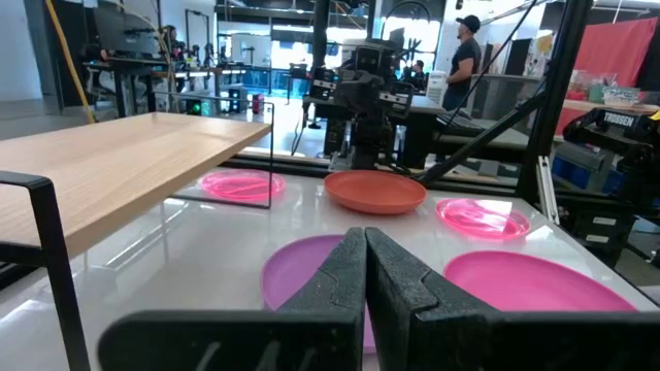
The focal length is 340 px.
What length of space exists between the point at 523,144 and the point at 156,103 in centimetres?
419.0

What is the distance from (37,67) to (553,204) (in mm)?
6314

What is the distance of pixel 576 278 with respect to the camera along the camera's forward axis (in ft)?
1.362

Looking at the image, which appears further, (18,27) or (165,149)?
(18,27)

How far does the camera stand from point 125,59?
3.523 metres

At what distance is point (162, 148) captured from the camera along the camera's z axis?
349mm

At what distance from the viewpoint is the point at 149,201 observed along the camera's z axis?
242 mm

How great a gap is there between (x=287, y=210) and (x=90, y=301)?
1.028 feet

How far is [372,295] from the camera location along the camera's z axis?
87mm

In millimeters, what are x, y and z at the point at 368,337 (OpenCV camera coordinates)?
(33, 139, 309)

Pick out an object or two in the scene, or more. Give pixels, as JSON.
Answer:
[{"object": "person", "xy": [466, 52]}]

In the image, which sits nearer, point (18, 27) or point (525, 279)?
point (525, 279)

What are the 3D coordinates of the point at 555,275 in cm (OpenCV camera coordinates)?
(28.9, 11.3, 42.9)

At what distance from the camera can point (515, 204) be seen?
699mm

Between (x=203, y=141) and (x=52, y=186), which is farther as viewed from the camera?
(x=203, y=141)

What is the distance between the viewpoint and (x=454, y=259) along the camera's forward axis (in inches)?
16.87

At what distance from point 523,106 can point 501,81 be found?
174.8 cm

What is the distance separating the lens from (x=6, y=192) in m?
0.223
